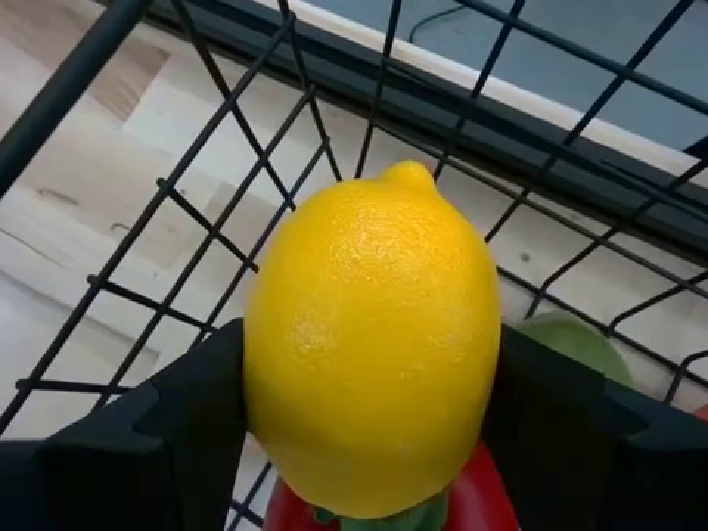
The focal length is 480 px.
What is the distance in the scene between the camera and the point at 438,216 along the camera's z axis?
0.087 metres

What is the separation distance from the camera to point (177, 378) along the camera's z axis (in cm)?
7.4

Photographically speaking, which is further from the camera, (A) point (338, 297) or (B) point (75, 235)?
(B) point (75, 235)

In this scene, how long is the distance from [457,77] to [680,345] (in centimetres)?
13.6

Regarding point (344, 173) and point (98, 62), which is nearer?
point (98, 62)

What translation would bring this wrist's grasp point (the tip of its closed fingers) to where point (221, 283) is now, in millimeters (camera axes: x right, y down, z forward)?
(-58, -10, 83)

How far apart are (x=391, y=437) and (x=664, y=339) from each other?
0.154m

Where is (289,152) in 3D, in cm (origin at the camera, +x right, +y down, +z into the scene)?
(-2.8, -4.9, 20.6)

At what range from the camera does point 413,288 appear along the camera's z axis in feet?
0.263

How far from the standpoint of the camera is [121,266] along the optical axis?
0.195m

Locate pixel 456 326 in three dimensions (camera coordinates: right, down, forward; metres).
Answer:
(0.017, 0.010, 0.081)

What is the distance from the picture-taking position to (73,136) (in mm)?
208

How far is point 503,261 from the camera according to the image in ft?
0.637

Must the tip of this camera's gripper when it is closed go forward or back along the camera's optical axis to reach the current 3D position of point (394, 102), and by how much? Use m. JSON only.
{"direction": "forward", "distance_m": 0.082}

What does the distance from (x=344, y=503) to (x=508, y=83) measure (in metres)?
0.179

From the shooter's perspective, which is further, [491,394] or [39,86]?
[39,86]

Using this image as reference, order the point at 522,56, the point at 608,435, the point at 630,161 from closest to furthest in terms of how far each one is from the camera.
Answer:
the point at 608,435
the point at 630,161
the point at 522,56

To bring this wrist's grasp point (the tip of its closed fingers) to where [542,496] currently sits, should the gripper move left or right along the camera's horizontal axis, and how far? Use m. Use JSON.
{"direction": "right", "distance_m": 0.026}

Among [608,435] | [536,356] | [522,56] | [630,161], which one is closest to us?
[608,435]

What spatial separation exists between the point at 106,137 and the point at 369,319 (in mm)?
184

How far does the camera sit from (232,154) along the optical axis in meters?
0.206

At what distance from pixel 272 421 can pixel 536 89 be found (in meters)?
0.179

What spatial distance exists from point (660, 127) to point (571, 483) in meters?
0.181

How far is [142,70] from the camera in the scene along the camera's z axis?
21.6 centimetres

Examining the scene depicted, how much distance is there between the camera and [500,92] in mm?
203

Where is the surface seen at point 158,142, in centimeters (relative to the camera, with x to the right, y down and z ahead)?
(-8.7, -5.5, 20.7)

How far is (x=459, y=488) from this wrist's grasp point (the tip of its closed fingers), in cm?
4.8
